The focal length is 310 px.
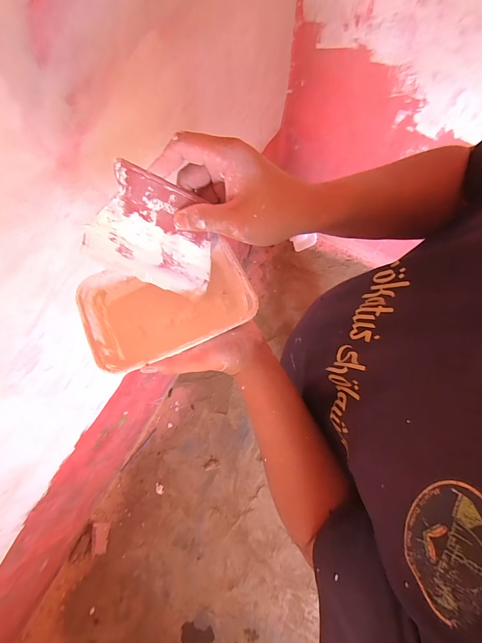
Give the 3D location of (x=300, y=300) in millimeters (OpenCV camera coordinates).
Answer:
(314, -108, 1601)

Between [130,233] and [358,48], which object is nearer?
[130,233]

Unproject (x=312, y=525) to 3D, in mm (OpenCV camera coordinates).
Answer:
(76, 217, 325)

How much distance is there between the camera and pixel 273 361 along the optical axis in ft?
1.21

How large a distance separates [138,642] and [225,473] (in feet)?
2.42

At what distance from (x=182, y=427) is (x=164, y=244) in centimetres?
131.9

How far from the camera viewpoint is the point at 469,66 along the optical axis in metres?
0.78

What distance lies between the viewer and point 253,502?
1.37 m

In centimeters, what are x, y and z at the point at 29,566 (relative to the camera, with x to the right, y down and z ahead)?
(-72.8, 84.3, 105.0)

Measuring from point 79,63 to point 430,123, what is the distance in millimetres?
1005

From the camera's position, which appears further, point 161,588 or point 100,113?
point 161,588

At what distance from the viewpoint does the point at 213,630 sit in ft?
4.09

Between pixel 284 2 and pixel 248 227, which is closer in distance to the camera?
pixel 248 227

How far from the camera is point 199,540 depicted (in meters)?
1.34

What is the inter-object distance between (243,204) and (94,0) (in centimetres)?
37.2

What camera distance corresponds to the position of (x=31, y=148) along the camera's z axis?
1.266ft

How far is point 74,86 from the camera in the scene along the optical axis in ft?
1.33

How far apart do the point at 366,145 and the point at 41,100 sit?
1.08 m

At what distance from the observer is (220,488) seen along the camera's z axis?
1.43 meters

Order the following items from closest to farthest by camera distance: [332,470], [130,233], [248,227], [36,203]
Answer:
[248,227] < [130,233] < [332,470] < [36,203]

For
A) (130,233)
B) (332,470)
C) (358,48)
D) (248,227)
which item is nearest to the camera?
(248,227)

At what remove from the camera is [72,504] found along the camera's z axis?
1.13 meters

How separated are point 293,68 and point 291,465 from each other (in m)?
1.20
